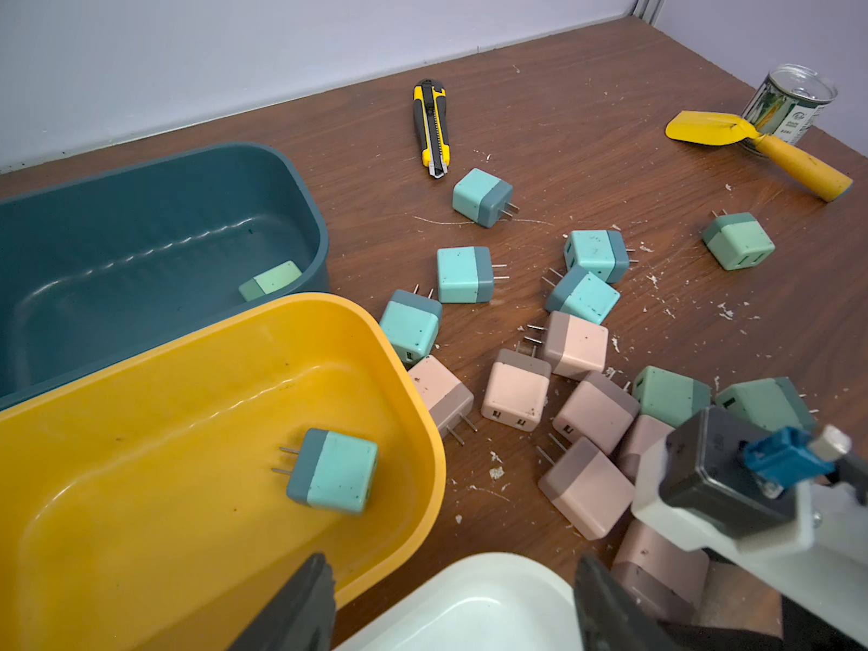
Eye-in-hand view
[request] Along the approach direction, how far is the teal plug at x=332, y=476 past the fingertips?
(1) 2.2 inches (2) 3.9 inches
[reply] 2
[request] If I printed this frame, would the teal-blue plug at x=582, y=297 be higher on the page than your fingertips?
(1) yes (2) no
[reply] 1
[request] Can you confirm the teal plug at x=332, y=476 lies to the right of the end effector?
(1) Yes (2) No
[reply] 2
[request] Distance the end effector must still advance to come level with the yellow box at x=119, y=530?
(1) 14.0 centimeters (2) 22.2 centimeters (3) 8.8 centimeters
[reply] 3
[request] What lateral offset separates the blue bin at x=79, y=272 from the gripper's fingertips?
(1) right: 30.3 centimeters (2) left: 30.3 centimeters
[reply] 2
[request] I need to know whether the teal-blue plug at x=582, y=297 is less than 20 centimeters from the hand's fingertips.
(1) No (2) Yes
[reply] 1
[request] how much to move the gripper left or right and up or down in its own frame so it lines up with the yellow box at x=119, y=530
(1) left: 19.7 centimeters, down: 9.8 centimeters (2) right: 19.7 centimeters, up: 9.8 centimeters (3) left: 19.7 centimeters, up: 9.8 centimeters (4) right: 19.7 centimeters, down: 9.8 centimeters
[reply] 1
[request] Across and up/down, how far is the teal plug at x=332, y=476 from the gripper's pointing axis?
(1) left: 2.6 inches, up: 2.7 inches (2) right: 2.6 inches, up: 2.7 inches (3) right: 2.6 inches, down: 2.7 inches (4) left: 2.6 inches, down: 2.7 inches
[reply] 4
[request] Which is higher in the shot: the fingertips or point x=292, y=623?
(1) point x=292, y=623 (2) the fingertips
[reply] 2
